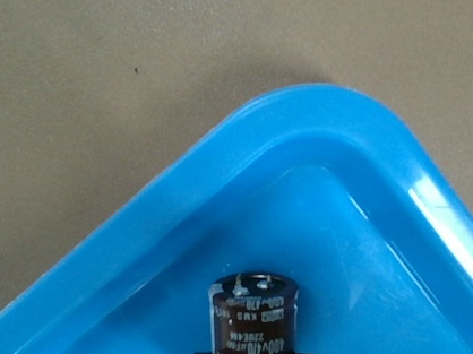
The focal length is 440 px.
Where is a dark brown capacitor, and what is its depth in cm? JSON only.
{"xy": [251, 343], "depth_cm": 14.2}
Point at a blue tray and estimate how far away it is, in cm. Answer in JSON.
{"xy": [311, 122], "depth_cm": 12.3}
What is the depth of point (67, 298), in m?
0.13
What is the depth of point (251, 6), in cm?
14.5
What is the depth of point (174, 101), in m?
0.15
